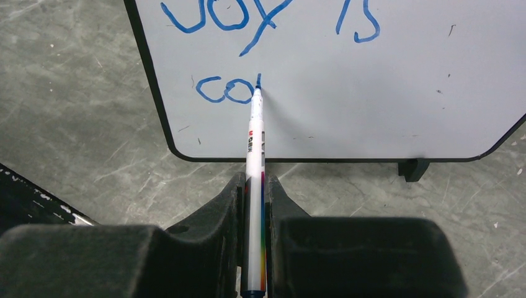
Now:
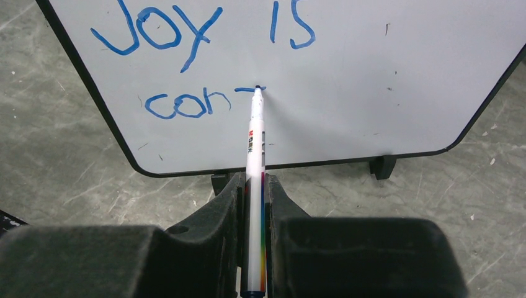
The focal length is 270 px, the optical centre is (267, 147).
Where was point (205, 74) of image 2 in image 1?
[263, 60]
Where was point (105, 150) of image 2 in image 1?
[139, 130]
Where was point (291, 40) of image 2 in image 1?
[355, 33]
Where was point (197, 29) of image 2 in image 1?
[266, 13]
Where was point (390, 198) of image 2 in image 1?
[417, 200]
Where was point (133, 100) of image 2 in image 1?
[186, 80]
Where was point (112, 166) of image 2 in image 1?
[145, 146]
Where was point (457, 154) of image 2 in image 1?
[485, 162]
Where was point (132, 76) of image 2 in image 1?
[191, 56]
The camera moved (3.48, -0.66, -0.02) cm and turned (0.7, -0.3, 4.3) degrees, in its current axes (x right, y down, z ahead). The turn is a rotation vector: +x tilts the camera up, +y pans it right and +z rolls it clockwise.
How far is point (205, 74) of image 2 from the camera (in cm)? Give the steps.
In image 1: (263, 60)
Lens distortion: small
Corrected for the turn = (263, 60) rotated by (-0.7, 0.3, -4.3) degrees = (258, 64)
Shift in x = 258 - 205 = 53 px
Pixels from centre = 258 - 267 = -9 px
Depth = (focal length * move right - pixels from centre * move ahead) / shift = (270 * 3.48 - (-9) * (-0.02)) / 53 = (939.6 - 0.18) / 53 = 939.42 / 53 = 17.7 cm
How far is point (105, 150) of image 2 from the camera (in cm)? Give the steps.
In image 1: (139, 130)
Lens distortion: small
Corrected for the turn = (139, 130) rotated by (-0.7, 0.3, -4.3) degrees = (140, 143)
Shift in x = 140 - 105 = 35 px
Pixels from centre = 140 - 267 = -127 px
Depth = (focal length * move right - pixels from centre * move ahead) / shift = (270 * 3.48 - (-127) * (-0.02)) / 35 = (939.6 - 2.54) / 35 = 937.06 / 35 = 26.8 cm
